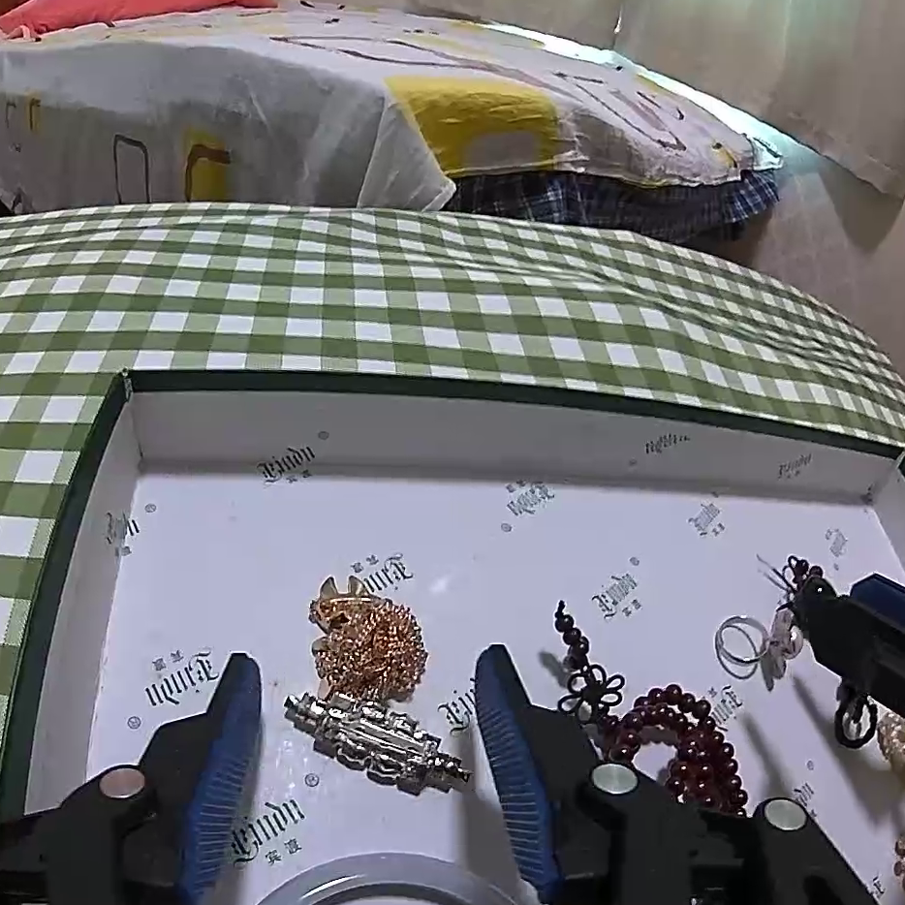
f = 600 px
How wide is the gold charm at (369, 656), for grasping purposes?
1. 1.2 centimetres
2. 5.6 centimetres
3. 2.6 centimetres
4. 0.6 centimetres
3
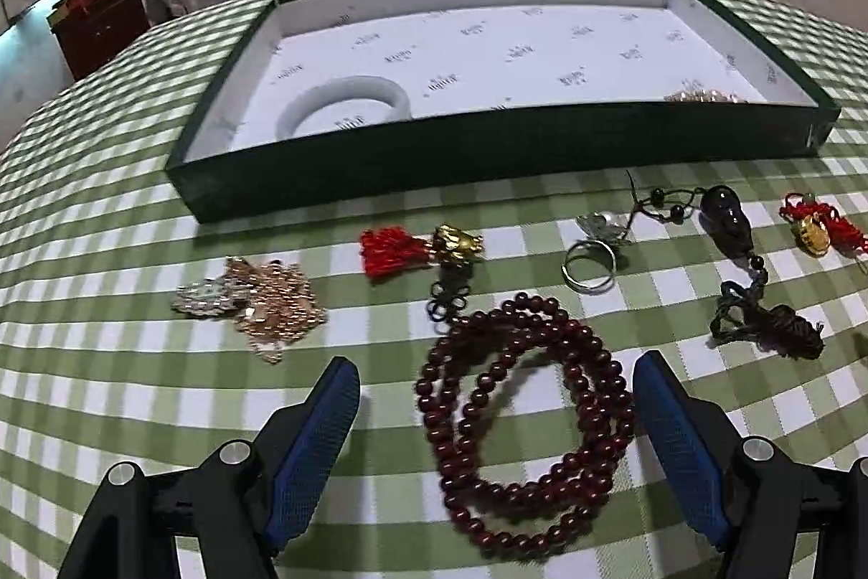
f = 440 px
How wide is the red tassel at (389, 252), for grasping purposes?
1.6 centimetres
